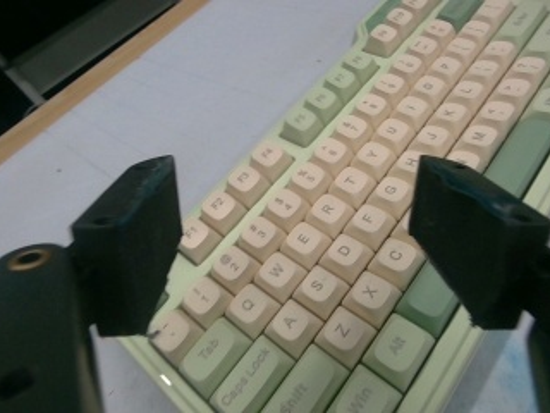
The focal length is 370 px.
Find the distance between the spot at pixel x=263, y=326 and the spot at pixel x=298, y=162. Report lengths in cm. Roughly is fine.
Approximately 9 cm
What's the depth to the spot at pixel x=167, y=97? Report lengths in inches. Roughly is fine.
Approximately 13 in
